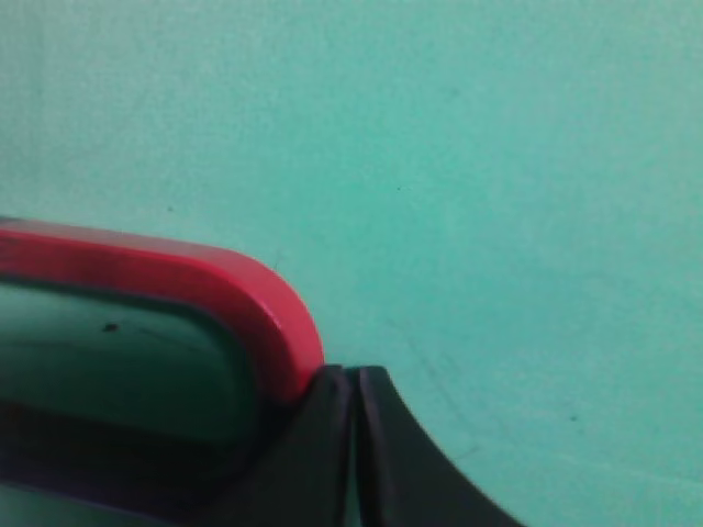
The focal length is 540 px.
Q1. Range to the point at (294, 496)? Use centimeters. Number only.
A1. 6.8

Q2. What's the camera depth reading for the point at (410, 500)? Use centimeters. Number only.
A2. 6.8

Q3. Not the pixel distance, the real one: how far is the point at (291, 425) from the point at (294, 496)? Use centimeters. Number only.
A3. 2.2

